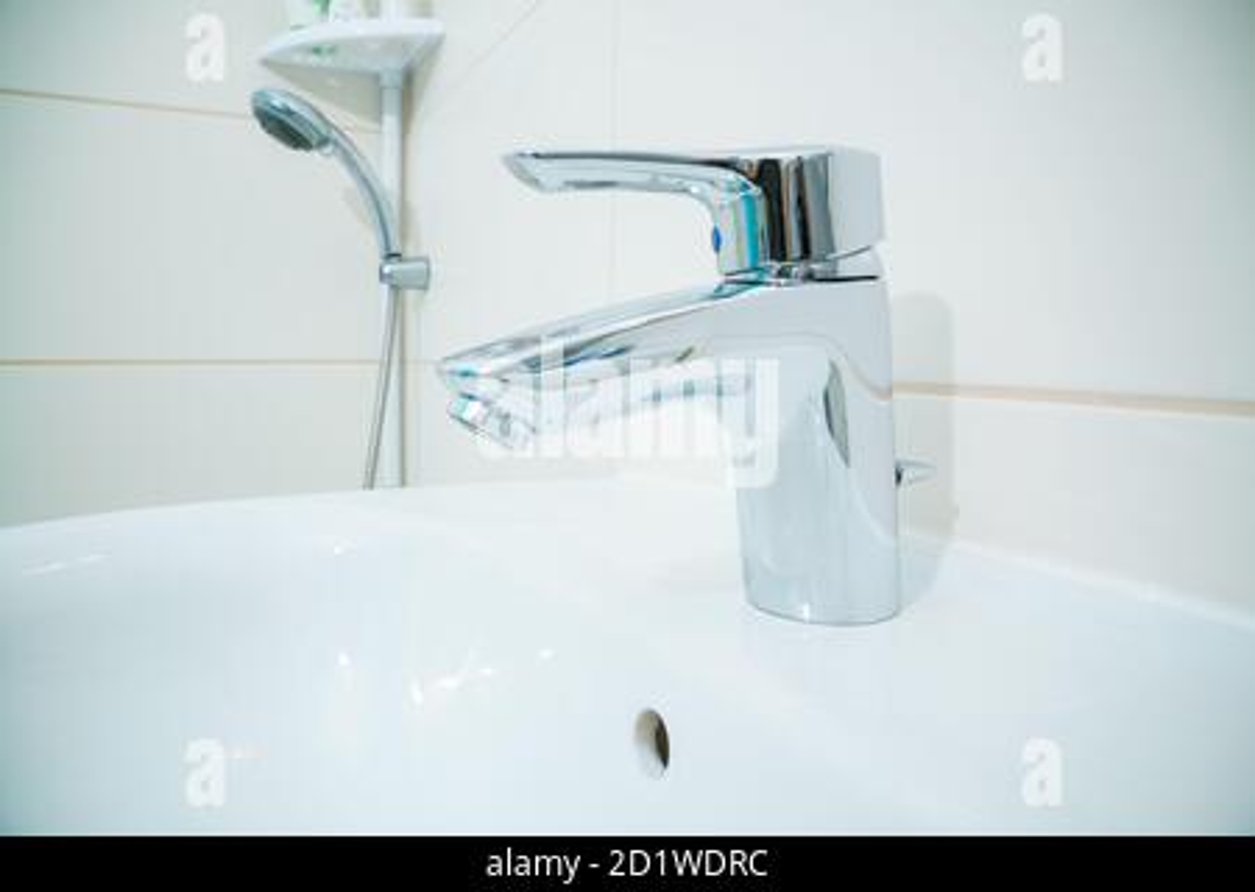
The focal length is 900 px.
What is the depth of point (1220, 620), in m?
0.317
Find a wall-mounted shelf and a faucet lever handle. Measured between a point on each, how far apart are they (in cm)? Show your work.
Wall-mounted shelf: pixel (358, 45), depth ≈ 97.2 cm
Faucet lever handle: pixel (743, 199), depth ≈ 32.0 cm
Offset across the image ≈ 47.8 cm
Depth offset = 97.2 − 32.0 = 65.2 cm
Distance = √(offset across the image² + depth offset²) = √(47.8² + 65.2²) = 80.8 cm
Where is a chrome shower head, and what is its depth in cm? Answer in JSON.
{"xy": [327, 140], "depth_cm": 85.4}
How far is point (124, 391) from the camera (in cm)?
99.5
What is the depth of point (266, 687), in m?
0.444
